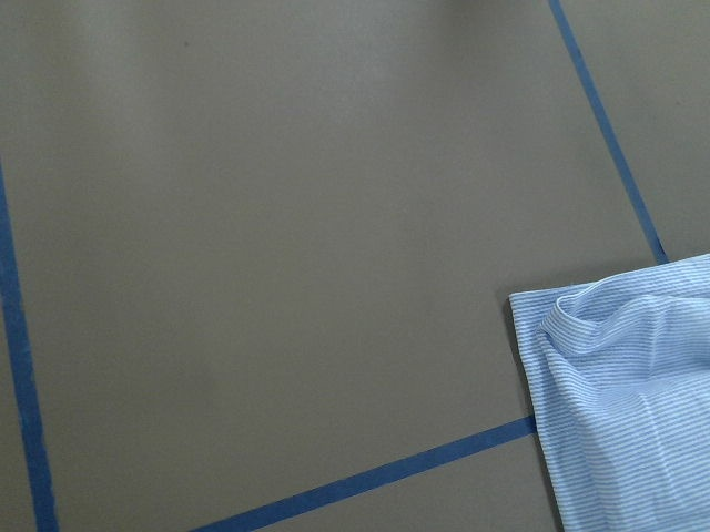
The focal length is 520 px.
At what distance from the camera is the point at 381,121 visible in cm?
34.0

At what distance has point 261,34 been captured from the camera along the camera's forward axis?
339mm

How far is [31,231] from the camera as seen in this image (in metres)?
0.281

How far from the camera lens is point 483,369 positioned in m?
0.311

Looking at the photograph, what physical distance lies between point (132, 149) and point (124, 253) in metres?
0.064

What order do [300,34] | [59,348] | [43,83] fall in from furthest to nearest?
[300,34] > [43,83] > [59,348]

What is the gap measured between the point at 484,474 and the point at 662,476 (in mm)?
102

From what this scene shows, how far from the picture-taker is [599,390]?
0.311 metres

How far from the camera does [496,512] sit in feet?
0.957

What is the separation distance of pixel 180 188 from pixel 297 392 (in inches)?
5.37

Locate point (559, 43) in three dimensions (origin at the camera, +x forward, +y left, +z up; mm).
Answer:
(383, -152, 168)

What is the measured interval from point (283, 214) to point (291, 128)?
0.059 m

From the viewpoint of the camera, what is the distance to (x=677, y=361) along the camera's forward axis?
0.332m

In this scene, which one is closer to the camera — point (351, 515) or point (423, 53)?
point (351, 515)

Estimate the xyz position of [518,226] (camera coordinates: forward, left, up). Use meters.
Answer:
(0.340, -0.108, 0.028)

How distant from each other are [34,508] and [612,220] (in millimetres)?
380

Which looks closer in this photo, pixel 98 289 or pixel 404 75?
pixel 98 289

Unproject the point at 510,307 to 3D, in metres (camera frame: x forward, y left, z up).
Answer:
(0.324, -0.098, -0.024)

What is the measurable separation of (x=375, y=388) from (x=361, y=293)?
0.184 feet

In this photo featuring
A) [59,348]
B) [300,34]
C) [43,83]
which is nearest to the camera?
[59,348]

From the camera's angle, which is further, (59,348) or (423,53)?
(423,53)

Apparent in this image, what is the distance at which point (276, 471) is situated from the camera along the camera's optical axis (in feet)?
0.901

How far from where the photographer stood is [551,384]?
1.024ft
